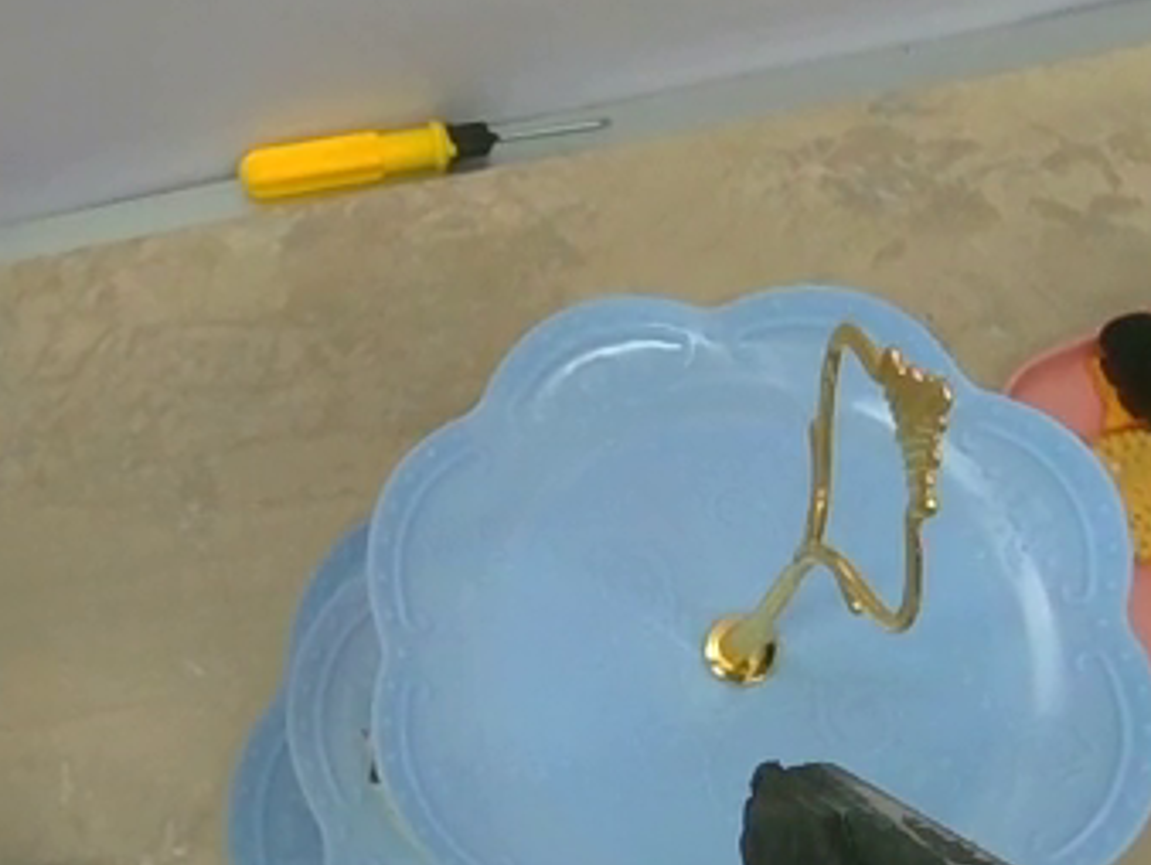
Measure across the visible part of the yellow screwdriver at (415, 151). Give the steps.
True span ≈ 14.8 cm
Endpoints: (240, 179), (606, 121)
Apparent span = √((606 − 240)² + (179 − 121)²) = 371 px
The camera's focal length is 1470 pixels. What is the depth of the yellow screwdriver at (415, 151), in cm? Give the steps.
Distance from the camera = focal length × true span ÷ apparent span = 1470 × 14.8 ÷ 371 = 58.6 cm
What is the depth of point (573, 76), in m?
0.575
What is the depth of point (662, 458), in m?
0.311
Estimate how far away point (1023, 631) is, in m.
0.295
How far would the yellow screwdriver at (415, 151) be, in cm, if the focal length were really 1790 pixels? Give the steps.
Distance from the camera = focal length × true span ÷ apparent span = 1790 × 14.8 ÷ 371 = 71.4 cm
